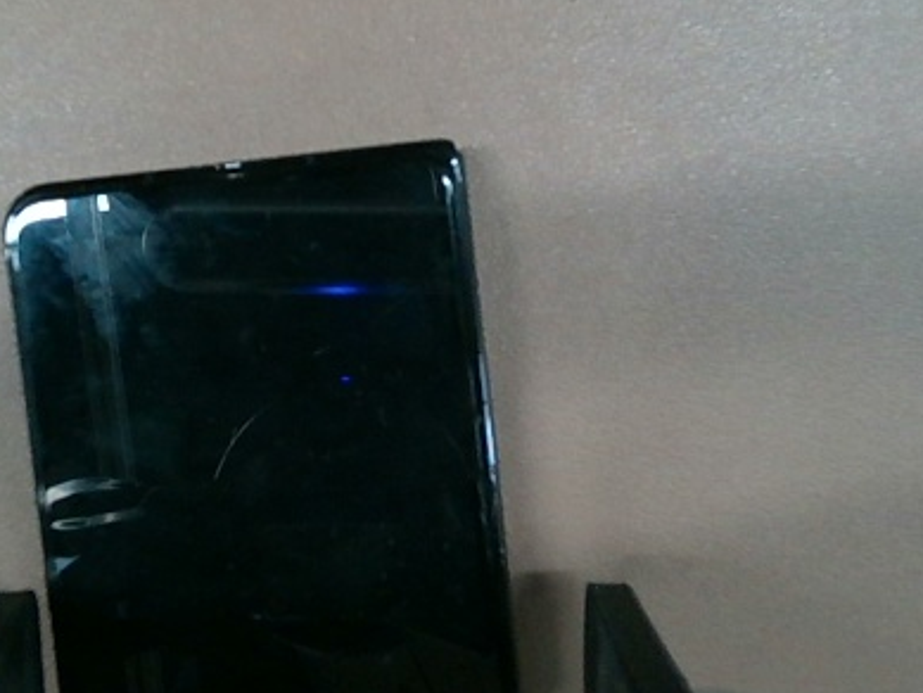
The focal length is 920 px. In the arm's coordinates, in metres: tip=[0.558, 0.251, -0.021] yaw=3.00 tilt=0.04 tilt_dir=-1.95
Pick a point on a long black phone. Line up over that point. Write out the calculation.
Long black phone: at (266, 487)
Where the gripper would land: (317, 604)
Offset right in the image ≈ -0.005 m
Offset up in the image ≈ 0.030 m
Image right, in the arm's axes = (cos(yaw), sin(yaw)) = (cos(3.00), sin(3.00)) = (-0.990, 0.141)
Image up, in the arm's axes = (-sin(yaw), cos(yaw)) = (-0.141, -0.990)
Move = offset right · image right + offset up · image up = -0.005 · (-0.990, 0.141) + 0.030 · (-0.141, -0.990) = (0.001, -0.030) m
Goal = tip + move = (0.558, 0.251) + (0.001, -0.030) = (0.559, 0.221) m
Length of the move = √(0.001² + (-0.030)²) = 0.030 m
Lined up before moving (within 0.02 m)? 0.030 ≥ 0.02, so no
